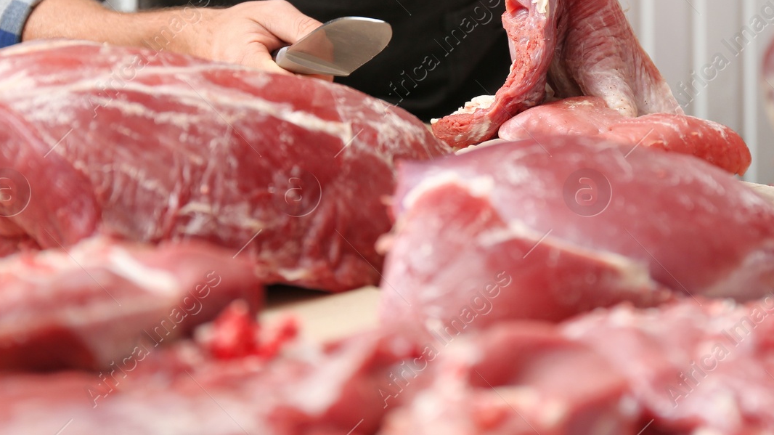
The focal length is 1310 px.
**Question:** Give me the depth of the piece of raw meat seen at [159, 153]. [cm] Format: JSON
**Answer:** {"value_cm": 70.9}

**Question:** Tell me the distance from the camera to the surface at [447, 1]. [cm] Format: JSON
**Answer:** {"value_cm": 134.7}

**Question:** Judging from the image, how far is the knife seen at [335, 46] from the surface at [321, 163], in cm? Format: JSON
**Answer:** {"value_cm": 22.5}

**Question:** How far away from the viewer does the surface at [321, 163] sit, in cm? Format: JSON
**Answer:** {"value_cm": 73.7}

